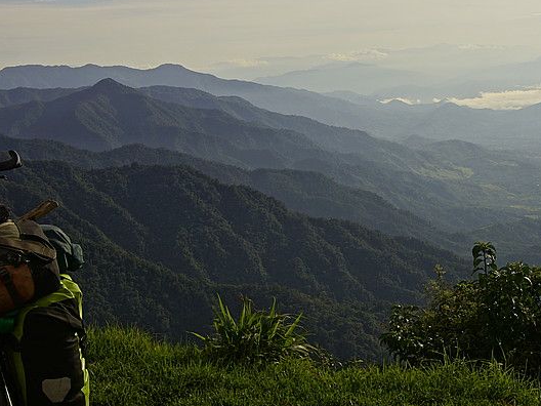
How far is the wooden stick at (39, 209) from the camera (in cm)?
456.2
